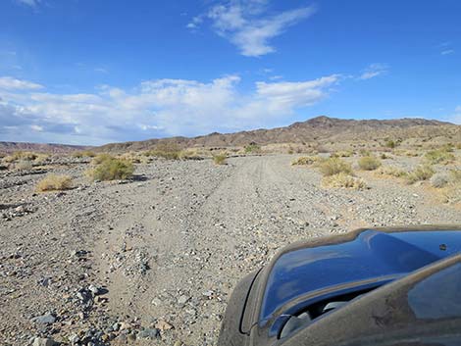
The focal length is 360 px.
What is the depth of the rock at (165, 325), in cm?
383.8
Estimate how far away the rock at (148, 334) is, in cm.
367.6
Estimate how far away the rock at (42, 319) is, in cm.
383.8
